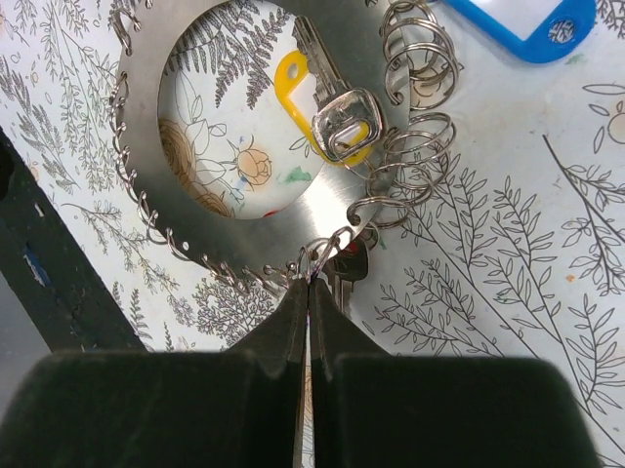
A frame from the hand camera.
From the camera, how far is the small yellow-headed key at (x=312, y=104)?
Answer:
5.7 inches.
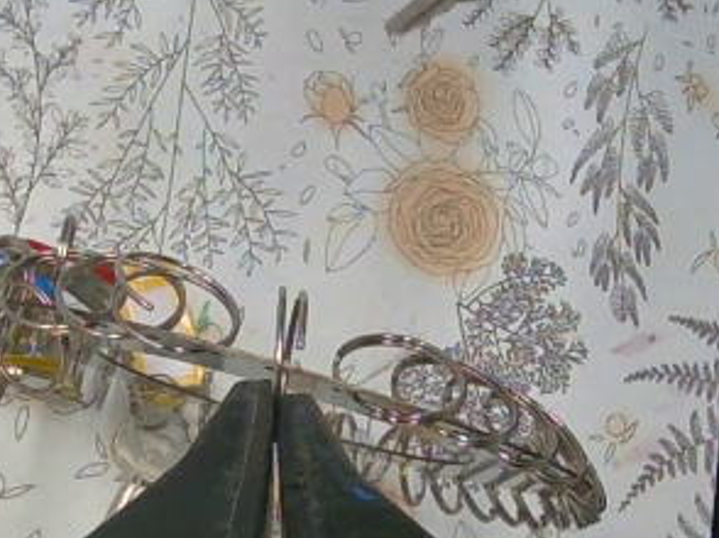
From the camera, how far is the spot at (x=145, y=64)?
Answer:
12.4 inches.
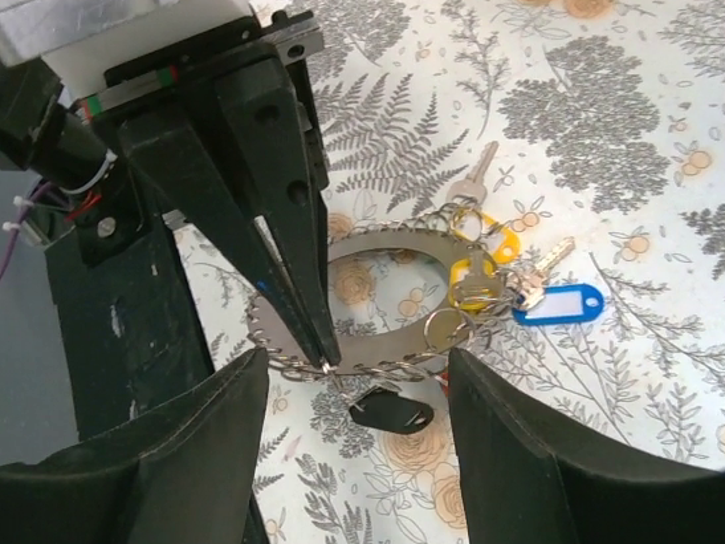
From the camera, how far is the dark-headed key at (x=390, y=408)?
Answer:
10.7 inches.
